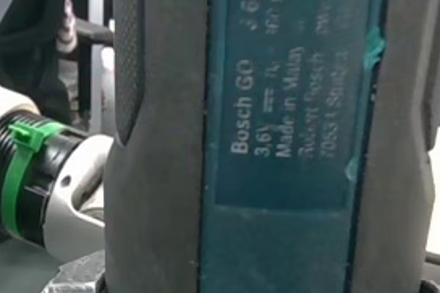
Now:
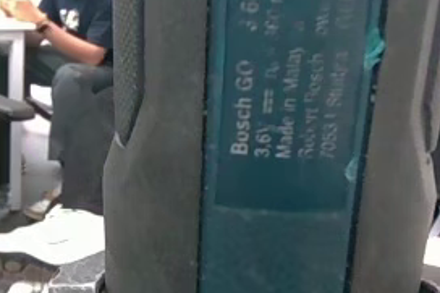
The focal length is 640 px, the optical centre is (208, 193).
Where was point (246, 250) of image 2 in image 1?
moved
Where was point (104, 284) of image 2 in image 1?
on the gripper
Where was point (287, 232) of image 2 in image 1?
moved
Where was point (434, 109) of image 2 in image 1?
on the gripper
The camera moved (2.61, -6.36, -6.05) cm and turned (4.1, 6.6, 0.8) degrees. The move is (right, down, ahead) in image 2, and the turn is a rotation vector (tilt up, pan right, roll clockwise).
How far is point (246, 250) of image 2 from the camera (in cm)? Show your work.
In image 1: it moved, so can't triangulate
Estimated depth ≈ 6.3 cm
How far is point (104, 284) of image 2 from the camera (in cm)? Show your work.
In image 1: it moves with the camera, so can't triangulate
Estimated depth ≈ 7.7 cm
